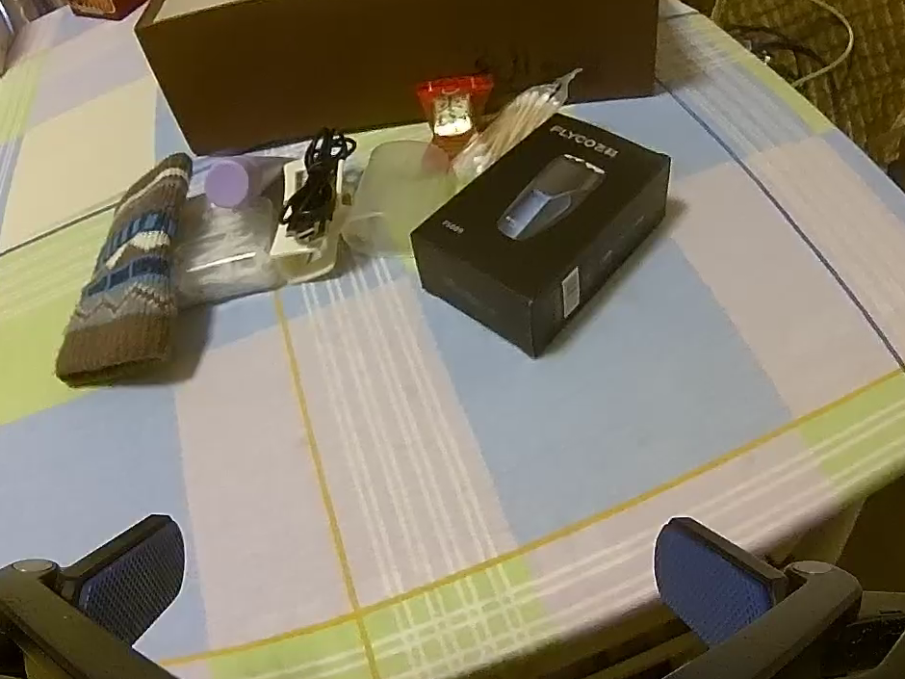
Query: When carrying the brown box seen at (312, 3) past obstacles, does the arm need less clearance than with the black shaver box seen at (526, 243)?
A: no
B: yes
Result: A
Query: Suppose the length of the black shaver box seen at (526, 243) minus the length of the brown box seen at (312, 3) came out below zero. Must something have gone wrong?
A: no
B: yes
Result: A
